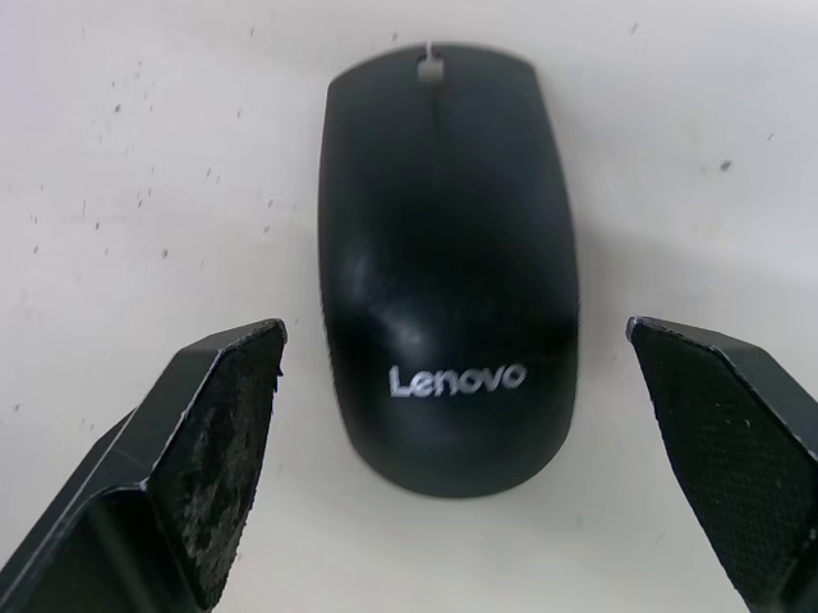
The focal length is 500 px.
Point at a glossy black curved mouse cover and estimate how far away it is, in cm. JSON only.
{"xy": [447, 258], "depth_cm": 10.0}
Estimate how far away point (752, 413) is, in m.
0.065
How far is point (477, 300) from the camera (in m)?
0.097
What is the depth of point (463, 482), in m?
0.104
